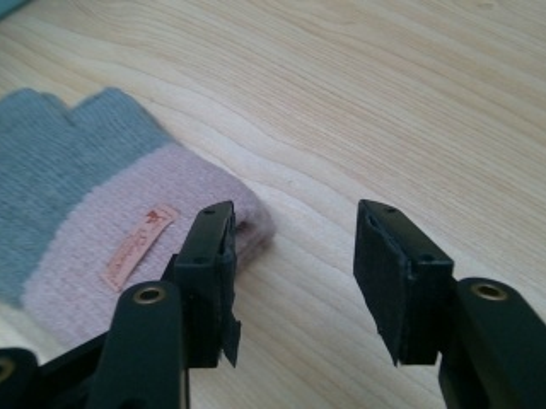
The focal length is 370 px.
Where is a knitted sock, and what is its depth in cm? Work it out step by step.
Location: (31, 191)
Edges: (11, 302), (152, 120)
Size in pixels = √((152 − 11)² + (302 − 120)²) = 230 px
Actual size ≈ 9.7 cm
Depth = focal length × actual size / size in pixels = 370 × 9.7 / 230 = 15.6 cm
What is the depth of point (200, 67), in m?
0.21
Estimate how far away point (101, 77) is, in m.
0.21
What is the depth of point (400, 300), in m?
0.07
